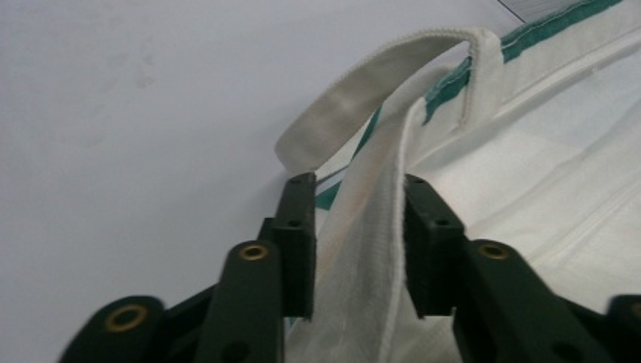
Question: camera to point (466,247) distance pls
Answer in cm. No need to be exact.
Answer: It's roughly 7 cm from the lens.

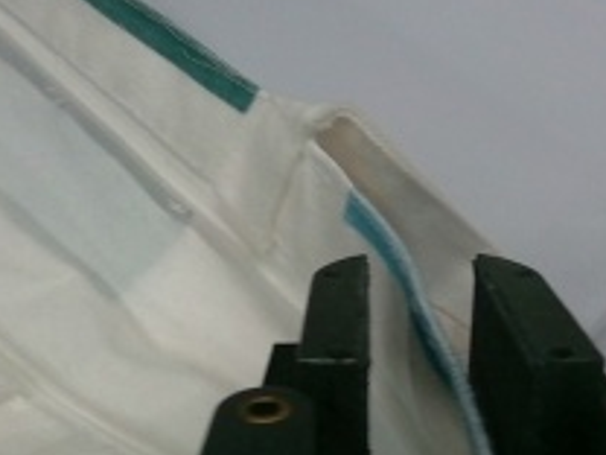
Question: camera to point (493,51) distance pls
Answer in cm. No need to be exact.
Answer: It's roughly 34 cm from the lens.

